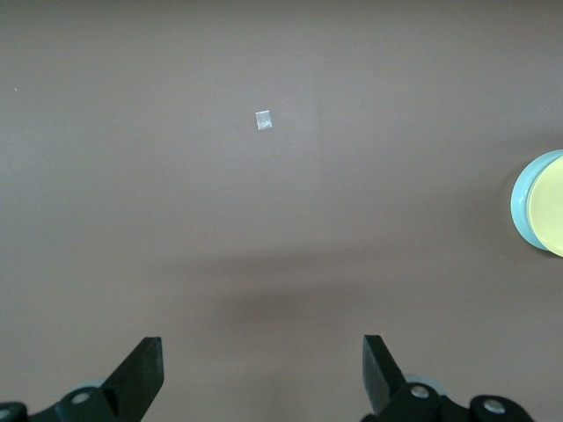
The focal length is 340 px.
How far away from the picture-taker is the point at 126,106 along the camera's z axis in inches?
22.78

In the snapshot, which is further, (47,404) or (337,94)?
(47,404)

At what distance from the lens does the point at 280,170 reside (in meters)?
0.590

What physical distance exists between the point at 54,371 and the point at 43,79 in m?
0.529

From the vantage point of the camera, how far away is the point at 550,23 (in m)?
0.560

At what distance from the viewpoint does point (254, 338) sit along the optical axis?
0.627 m

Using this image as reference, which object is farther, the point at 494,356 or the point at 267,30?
the point at 494,356

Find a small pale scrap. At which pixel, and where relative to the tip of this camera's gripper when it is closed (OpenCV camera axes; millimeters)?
[262,120], offset (-27, -224, 416)

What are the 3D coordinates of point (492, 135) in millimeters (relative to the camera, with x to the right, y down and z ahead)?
(359, -136, 583)

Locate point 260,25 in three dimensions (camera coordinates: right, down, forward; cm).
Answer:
(-3.9, -31.4, 56.2)

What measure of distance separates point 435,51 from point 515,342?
0.543 m

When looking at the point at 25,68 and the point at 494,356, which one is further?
the point at 494,356

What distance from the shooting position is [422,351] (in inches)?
24.73

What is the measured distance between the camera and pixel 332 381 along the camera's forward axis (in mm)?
636

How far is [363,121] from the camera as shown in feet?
1.903

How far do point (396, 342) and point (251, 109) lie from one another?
49.4 centimetres

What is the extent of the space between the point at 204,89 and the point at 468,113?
452 mm

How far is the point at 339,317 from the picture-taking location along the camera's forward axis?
0.621 m
